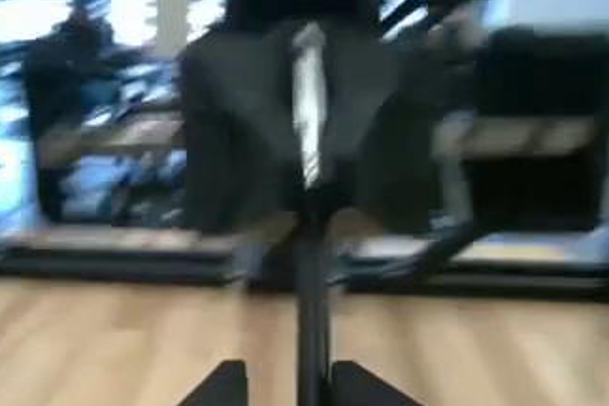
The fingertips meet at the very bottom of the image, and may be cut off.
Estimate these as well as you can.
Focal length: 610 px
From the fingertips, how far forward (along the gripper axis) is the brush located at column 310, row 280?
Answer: Around 0.7 inches forward.
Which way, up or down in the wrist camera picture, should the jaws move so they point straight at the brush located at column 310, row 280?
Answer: Nudge it up.
